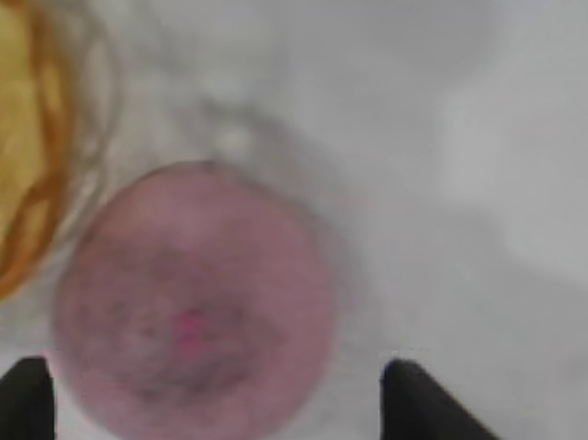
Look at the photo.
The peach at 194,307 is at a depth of 16.7 cm.
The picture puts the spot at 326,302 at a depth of 18.7 cm.
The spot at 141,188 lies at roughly 18.1 cm from the camera.
